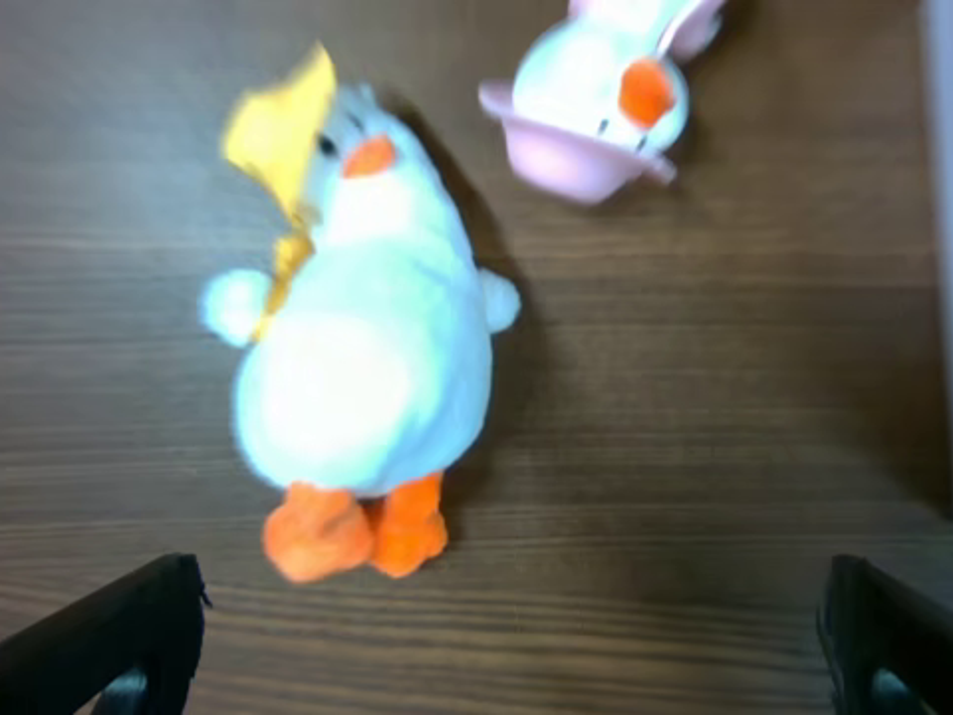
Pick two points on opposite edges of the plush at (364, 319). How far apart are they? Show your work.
True size ≈ 15.6 cm
Edges: (300, 69), (427, 559)
Apparent size = √((427 − 300)² + (559 − 69)²) = 506 px
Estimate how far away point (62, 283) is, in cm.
24.3
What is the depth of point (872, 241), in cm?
23.0
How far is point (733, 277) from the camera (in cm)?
23.3
